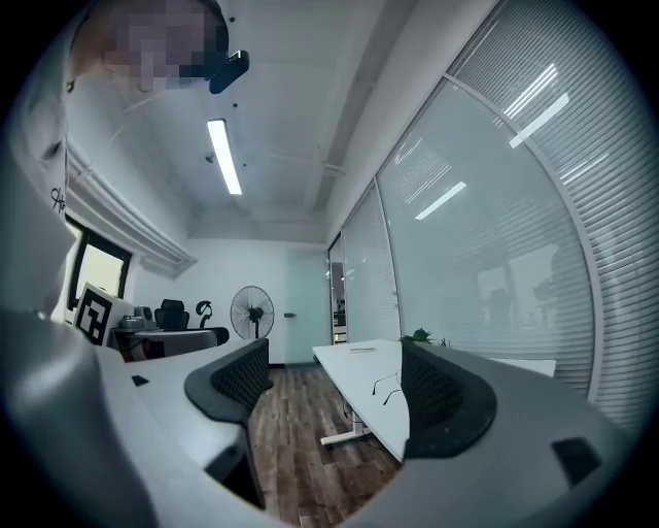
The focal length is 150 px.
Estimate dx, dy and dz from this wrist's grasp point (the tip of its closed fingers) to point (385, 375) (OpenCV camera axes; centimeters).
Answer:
(23.0, 38.9, 41.9)

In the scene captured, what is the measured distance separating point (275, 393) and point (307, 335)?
116.0 centimetres

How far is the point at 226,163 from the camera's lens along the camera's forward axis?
1536 millimetres

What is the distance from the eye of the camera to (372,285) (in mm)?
1477

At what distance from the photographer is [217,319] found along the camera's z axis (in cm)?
235.4

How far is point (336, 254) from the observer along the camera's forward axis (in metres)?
3.044

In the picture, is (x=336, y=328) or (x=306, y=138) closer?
(x=306, y=138)

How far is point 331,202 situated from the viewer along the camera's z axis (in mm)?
3039

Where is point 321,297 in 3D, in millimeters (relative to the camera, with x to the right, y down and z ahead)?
(-150, 620, 2917)

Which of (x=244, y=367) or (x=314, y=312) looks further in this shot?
(x=314, y=312)

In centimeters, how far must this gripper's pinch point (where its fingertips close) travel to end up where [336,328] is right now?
292.3

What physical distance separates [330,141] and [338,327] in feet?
10.099

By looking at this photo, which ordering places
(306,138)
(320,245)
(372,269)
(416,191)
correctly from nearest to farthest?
(416,191) < (372,269) < (306,138) < (320,245)

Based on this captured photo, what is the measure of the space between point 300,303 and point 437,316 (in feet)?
7.789

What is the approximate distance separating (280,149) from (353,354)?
2.772 metres

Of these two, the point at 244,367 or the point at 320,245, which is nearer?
the point at 244,367

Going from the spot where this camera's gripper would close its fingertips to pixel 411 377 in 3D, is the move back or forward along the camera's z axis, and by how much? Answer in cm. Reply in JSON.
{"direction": "back", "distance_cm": 4.0}

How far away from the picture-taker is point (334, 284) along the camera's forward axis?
3.022 m

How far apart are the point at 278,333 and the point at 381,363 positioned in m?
2.322

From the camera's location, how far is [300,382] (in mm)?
1973

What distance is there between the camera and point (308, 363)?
2.512 metres

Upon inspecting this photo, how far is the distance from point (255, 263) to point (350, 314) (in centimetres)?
200.7

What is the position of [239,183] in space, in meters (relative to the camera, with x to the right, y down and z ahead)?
(-1.302, -1.180, 1.918)

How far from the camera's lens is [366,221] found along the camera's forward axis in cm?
165.8

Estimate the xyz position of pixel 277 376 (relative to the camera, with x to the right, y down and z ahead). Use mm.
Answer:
(-826, 1775, 2095)

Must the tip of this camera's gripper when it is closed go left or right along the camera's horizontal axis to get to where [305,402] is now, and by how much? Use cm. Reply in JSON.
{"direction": "left", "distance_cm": 27.0}

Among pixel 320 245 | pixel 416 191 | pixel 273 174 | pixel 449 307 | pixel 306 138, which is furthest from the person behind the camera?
pixel 320 245
